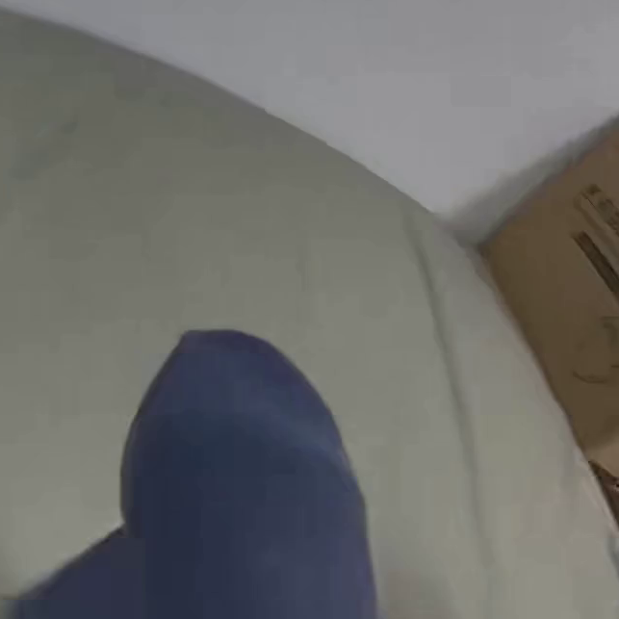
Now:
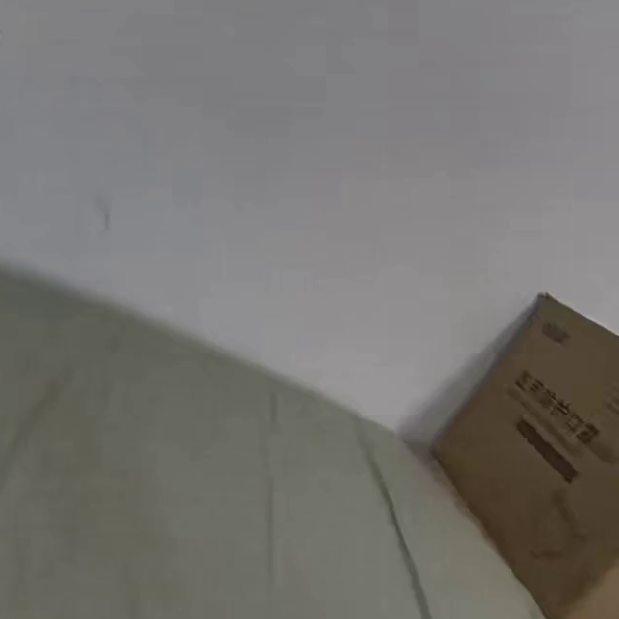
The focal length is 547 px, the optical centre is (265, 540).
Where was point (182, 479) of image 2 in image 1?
[202, 231]
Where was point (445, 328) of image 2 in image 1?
[513, 121]
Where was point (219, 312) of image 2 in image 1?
[259, 67]
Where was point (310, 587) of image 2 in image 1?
[338, 364]
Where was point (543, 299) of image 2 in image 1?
out of view
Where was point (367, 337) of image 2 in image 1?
[425, 114]
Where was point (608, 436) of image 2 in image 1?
out of view
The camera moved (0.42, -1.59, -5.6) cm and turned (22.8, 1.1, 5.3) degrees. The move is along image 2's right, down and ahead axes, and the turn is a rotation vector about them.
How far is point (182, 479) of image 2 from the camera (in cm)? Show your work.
Match in image 1: (202, 231)
Lens distortion: too large to triangulate
Depth ≈ 57.2 cm
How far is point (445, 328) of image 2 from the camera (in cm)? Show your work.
Match in image 1: (513, 121)
Lens distortion: too large to triangulate
Depth ≈ 113.4 cm
